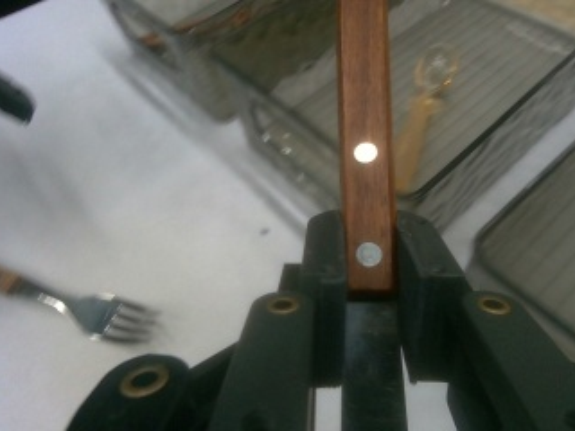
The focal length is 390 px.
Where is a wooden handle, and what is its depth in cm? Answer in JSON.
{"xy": [354, 60], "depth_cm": 9.1}
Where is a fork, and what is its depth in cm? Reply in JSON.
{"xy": [112, 318], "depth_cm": 21.9}
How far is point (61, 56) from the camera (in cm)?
36.2
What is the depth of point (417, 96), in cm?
28.4
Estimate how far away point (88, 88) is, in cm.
33.5
